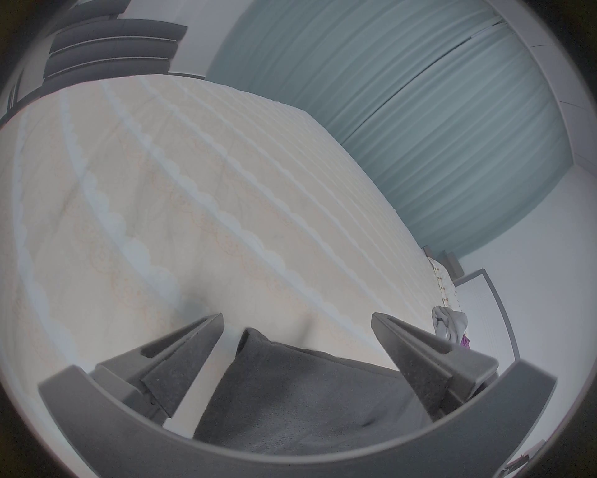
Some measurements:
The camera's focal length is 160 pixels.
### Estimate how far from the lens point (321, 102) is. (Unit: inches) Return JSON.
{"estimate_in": 40.3}

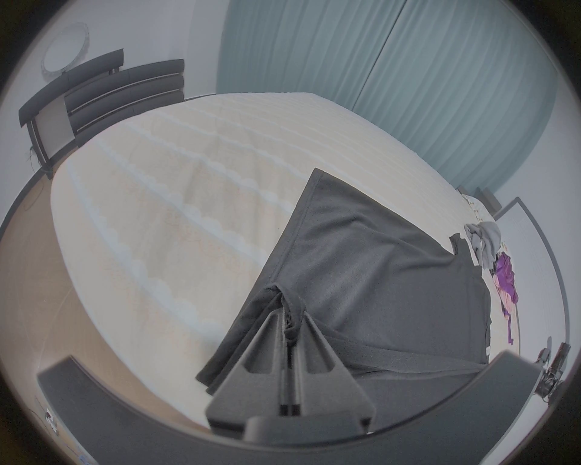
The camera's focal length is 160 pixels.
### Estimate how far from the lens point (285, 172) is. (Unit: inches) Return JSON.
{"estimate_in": 9.1}

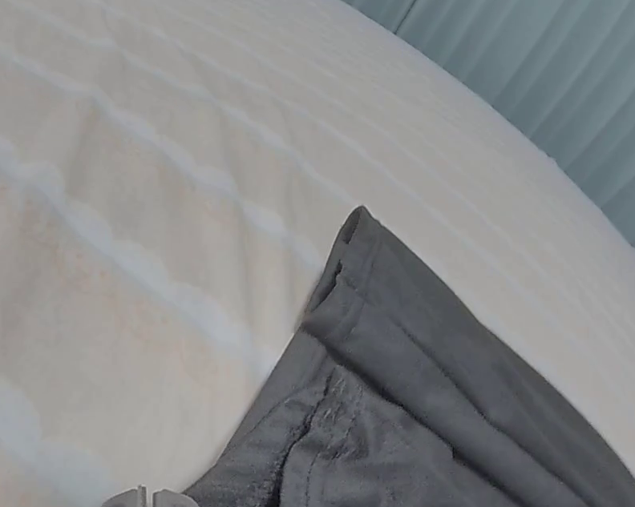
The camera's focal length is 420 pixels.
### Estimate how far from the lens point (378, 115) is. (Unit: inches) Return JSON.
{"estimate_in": 17.7}

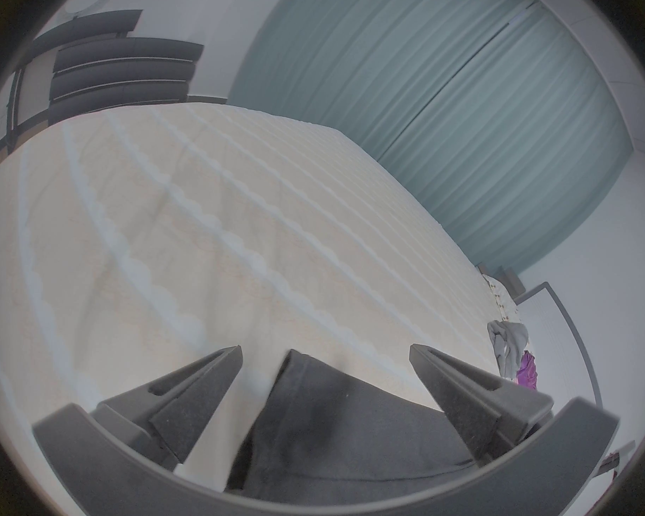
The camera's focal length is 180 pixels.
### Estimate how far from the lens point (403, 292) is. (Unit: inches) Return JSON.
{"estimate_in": 10.8}

